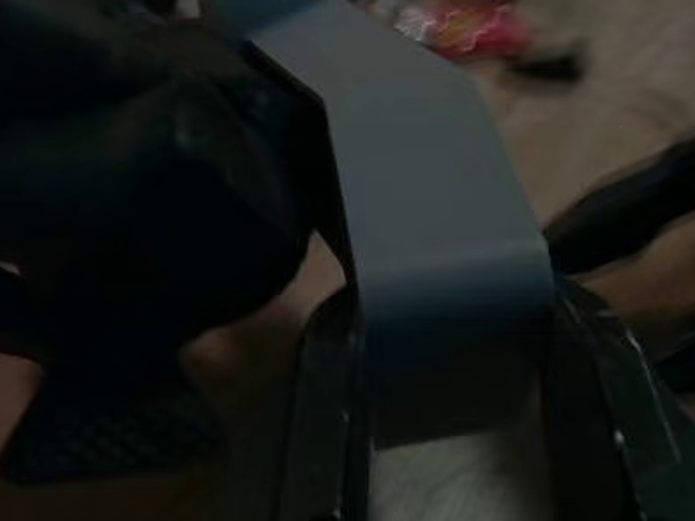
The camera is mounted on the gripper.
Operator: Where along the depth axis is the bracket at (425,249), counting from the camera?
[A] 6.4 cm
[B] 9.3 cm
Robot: B
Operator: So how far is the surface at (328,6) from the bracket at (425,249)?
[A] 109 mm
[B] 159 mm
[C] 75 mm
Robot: C
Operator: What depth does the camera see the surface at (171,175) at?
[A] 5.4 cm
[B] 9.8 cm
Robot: B
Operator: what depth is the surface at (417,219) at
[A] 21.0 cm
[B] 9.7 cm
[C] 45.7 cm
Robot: B
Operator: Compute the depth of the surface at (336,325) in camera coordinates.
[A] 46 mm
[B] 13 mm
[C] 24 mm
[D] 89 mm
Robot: D
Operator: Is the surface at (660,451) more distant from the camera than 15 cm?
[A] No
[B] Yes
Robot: A
